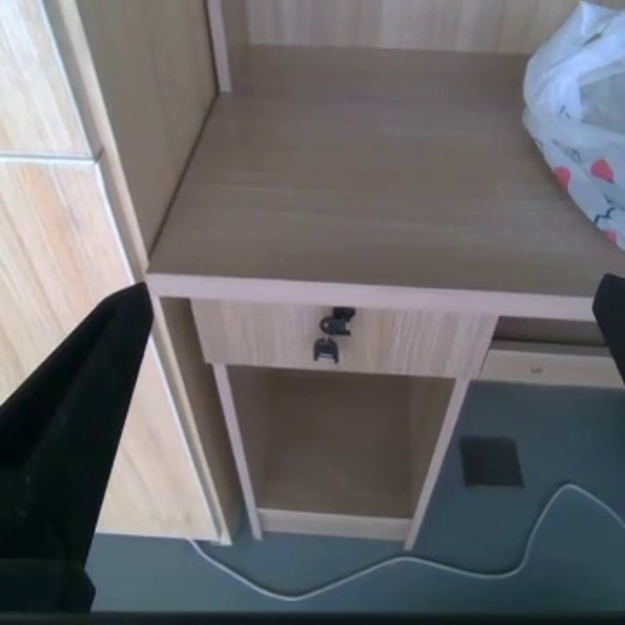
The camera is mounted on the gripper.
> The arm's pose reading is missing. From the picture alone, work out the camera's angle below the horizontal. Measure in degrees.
50
